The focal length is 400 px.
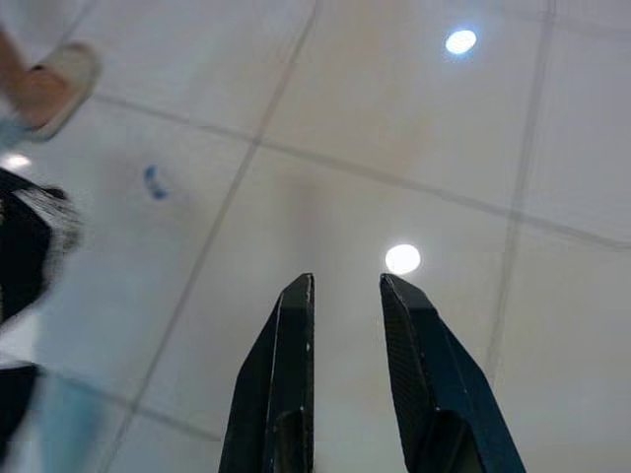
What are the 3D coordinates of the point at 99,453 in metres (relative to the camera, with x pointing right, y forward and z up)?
(-0.366, 0.670, -0.379)

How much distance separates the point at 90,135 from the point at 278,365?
96.7 cm

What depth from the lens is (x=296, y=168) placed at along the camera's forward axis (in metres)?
0.843

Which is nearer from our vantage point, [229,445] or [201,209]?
[229,445]

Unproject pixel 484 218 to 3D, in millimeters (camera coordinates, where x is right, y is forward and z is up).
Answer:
(343, 803, 25)

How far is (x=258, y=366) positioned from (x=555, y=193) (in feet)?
2.972

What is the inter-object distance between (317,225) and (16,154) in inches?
26.70

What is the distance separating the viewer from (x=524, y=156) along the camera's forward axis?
2.781 feet

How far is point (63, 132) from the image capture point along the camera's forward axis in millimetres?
879

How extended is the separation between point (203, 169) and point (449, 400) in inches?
32.81

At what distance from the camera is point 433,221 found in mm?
801

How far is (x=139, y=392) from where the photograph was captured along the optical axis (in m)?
0.704

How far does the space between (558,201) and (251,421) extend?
0.910m

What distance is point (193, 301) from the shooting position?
76.0cm

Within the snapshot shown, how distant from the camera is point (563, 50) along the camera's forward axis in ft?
3.091

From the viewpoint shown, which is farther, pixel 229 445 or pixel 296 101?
pixel 296 101

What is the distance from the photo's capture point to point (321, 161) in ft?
2.783

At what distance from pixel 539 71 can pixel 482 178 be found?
32.7 centimetres

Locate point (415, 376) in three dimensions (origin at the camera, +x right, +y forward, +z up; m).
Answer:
(0.020, 0.077, -0.029)

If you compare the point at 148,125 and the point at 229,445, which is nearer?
the point at 229,445

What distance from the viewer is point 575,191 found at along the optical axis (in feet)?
2.693
